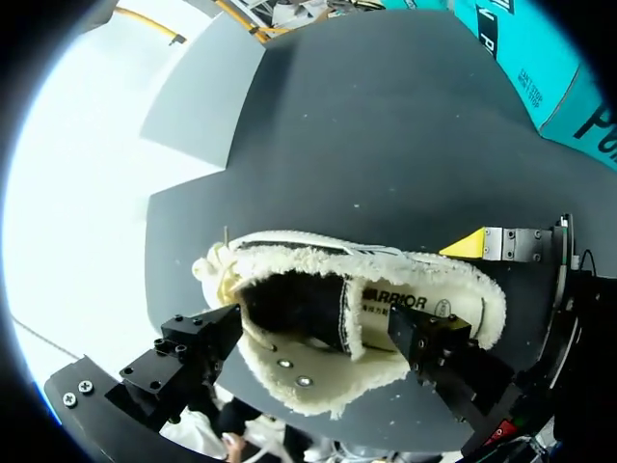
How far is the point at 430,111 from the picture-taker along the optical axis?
5.80 inches

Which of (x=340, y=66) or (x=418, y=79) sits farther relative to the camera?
(x=340, y=66)

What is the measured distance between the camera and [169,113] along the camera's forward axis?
0.159 m

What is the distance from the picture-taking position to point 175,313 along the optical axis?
315 mm

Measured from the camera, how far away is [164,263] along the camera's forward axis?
34.2cm

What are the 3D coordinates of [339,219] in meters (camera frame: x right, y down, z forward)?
(0.023, -0.016, 0.183)

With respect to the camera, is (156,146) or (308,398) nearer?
(308,398)

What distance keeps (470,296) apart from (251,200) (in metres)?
0.237

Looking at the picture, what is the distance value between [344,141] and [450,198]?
4.50 inches

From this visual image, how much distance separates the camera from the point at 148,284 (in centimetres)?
39.6

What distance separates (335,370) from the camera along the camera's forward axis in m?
0.098

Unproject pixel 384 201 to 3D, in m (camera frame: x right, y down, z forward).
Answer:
(0.060, -0.031, 0.166)

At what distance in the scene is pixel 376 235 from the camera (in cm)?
16.7

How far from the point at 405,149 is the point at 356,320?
150mm

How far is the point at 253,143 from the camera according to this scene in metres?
0.243

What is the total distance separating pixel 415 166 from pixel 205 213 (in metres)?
0.281

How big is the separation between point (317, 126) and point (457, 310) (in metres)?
0.217

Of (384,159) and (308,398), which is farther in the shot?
(384,159)

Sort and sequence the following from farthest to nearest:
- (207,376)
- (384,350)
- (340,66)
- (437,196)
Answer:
(340,66), (437,196), (384,350), (207,376)

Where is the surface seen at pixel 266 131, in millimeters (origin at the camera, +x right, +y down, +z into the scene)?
(-62, -138, 235)

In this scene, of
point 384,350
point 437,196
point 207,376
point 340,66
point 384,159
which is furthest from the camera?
point 340,66

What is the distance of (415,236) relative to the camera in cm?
15.2

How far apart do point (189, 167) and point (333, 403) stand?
0.312 m
